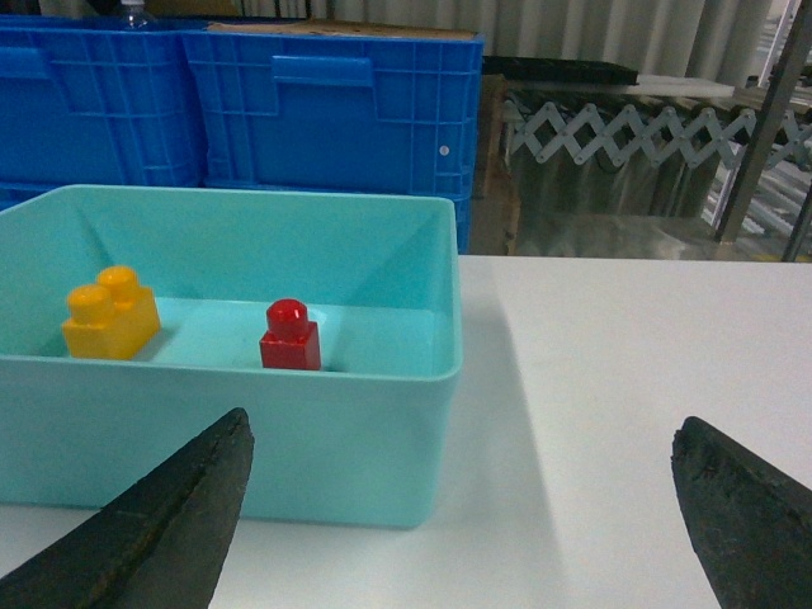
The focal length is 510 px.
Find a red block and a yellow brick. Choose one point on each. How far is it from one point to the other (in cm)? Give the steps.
Red block: at (289, 335), depth ≈ 32.2 cm
Yellow brick: at (112, 314), depth ≈ 34.1 cm
Difference in the image plane ≈ 12.6 cm
Depth difference = 34.1 − 32.2 = 1.9 cm
Distance = √(difference in the image plane² + depth difference²) = √(12.6² + 1.9²) = 12.7 cm
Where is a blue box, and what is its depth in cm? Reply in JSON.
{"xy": [382, 438], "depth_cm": 21.5}
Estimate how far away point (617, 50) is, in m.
1.896
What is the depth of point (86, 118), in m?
0.533
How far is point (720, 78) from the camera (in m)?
1.990
